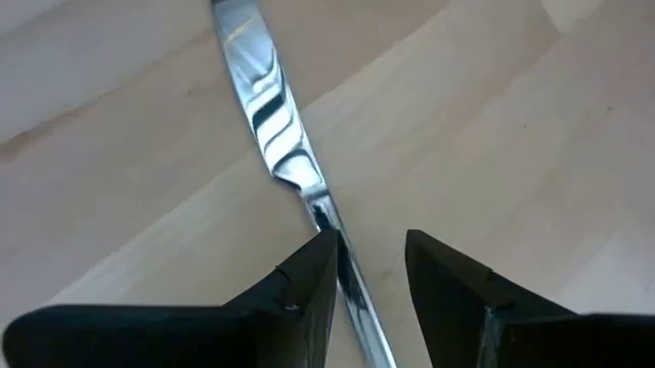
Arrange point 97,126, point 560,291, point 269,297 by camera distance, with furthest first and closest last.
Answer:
1. point 560,291
2. point 97,126
3. point 269,297

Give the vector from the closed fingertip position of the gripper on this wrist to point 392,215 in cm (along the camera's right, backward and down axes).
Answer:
(1.6, -3.0, -0.7)

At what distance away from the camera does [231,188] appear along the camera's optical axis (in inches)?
4.91

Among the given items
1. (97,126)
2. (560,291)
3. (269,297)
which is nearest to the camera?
(269,297)

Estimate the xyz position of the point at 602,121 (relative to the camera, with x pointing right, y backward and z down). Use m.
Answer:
(0.139, -0.168, -0.034)

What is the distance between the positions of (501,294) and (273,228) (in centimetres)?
8.4

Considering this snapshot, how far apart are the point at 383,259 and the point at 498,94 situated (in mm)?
95

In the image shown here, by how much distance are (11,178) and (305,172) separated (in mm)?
100

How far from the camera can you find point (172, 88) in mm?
124

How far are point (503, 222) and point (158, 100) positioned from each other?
0.503 ft

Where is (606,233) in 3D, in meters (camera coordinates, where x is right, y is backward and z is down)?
(0.137, -0.162, 0.023)

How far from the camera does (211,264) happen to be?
0.12 m

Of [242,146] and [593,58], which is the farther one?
[593,58]

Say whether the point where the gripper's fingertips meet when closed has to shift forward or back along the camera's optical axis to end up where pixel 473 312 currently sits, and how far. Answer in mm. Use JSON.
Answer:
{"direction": "back", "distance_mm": 48}

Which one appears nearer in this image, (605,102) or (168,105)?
(168,105)

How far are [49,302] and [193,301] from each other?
46 mm

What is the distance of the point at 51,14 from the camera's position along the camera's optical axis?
0.12 meters

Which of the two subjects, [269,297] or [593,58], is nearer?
[269,297]

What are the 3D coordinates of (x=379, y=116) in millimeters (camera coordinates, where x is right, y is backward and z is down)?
(21, -141, -31)

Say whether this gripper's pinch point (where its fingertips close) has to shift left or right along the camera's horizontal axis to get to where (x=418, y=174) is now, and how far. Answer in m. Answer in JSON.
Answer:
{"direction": "right", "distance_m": 0.028}

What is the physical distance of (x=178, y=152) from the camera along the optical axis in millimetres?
122

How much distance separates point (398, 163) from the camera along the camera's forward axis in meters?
0.14

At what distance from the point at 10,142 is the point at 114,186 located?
35 millimetres

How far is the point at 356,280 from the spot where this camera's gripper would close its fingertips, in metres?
0.03

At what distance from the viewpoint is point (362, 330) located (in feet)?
0.43

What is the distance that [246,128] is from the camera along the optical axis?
127 millimetres

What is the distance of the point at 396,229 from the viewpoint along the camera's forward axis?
139 mm
